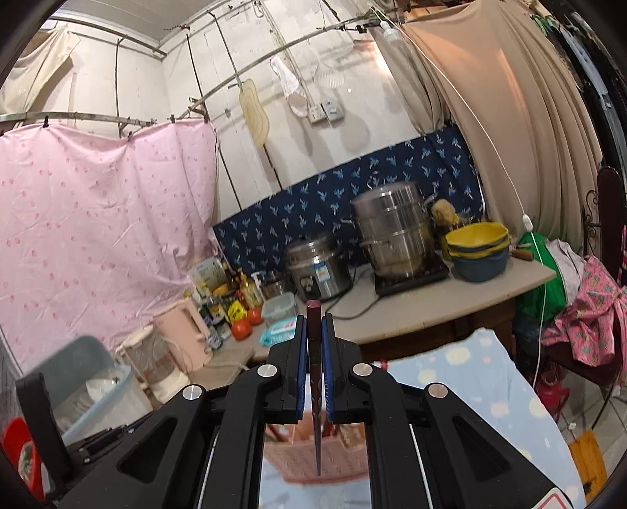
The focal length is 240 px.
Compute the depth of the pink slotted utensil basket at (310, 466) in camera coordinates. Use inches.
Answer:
about 10.8 inches
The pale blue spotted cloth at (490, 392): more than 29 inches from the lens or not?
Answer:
nope
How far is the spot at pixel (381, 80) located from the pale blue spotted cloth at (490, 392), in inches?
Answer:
about 56.1 inches
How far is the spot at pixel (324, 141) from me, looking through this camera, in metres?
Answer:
about 1.185 metres
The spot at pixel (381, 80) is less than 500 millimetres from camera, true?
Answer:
nope
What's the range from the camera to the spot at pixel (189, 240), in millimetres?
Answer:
about 1156 millimetres
